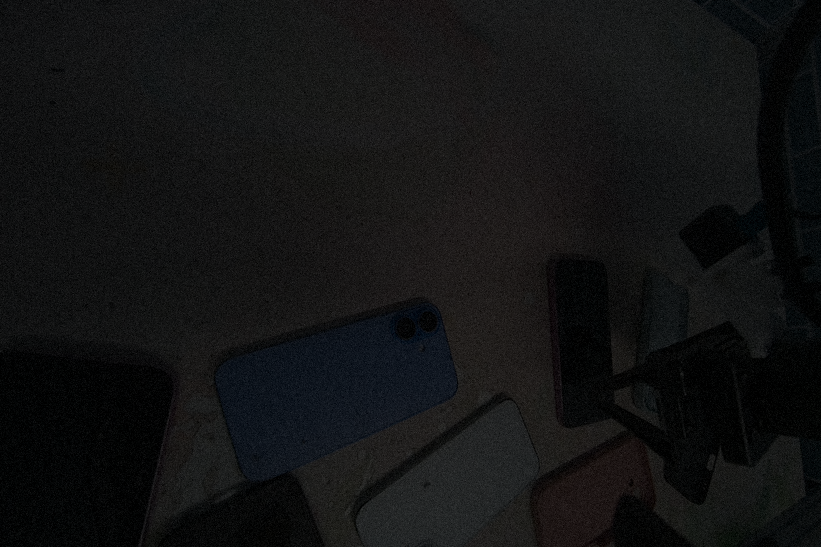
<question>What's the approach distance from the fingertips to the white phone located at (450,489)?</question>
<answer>10.6 cm</answer>
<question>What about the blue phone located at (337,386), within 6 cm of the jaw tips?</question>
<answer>no</answer>
